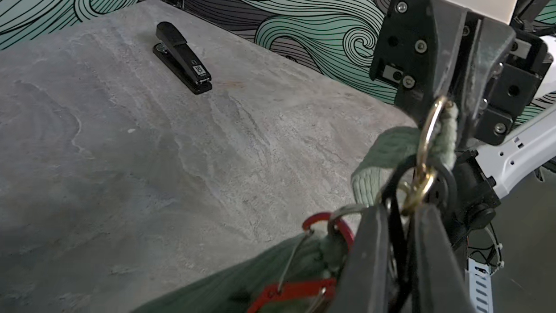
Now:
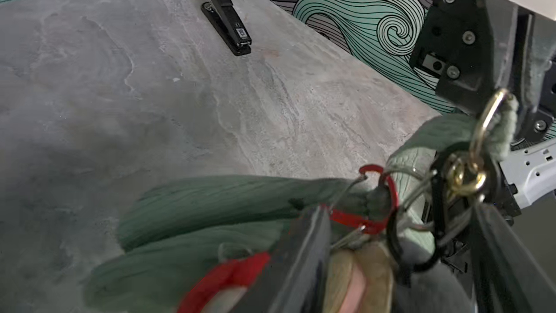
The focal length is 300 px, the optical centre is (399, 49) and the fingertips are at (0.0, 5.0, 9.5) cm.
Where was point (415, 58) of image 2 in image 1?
[375, 71]
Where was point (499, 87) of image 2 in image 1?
[438, 96]
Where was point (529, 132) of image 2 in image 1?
[480, 135]
